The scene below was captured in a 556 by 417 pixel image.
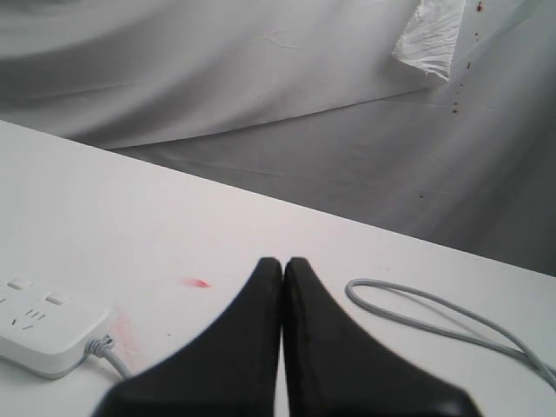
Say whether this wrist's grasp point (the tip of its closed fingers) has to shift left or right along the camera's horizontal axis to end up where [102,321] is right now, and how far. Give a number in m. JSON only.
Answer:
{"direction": "left", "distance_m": 0.149}

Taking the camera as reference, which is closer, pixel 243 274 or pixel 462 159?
pixel 243 274

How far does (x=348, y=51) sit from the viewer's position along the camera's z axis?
1.027 m

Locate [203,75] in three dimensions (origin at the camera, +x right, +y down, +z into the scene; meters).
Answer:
(-0.191, -0.301, 1.107)

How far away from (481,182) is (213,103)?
0.710 metres

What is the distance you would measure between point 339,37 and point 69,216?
0.739 m

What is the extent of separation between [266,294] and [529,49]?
1091 mm

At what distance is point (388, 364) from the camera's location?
0.066m

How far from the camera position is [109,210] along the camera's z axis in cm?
58.8

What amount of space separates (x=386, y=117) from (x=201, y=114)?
0.486 metres

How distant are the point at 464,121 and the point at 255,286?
1053mm

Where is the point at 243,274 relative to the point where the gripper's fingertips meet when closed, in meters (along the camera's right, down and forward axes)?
(-0.042, 0.063, 0.383)

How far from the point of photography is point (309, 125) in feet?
3.643

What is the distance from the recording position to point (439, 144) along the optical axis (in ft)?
3.470

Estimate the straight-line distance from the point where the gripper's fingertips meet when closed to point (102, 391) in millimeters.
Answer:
277

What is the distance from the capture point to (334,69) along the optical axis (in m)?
1.048

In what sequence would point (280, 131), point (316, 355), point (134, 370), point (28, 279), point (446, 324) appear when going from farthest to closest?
point (280, 131) → point (446, 324) → point (28, 279) → point (134, 370) → point (316, 355)

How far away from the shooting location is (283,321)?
10.4cm

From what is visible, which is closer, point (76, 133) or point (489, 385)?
point (489, 385)

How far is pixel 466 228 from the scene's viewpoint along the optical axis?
1.101 metres

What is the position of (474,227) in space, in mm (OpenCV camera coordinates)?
(500, 90, 1094)

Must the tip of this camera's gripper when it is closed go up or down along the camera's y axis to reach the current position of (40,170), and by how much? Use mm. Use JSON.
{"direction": "up", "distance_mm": 66}

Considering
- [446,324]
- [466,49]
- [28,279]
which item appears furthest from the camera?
[466,49]

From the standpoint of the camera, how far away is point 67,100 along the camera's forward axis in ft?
4.049

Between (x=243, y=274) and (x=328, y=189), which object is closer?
(x=243, y=274)

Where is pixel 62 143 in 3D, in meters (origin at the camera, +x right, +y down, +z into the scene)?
(-0.392, -0.088, 0.787)

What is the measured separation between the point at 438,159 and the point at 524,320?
2.031 feet
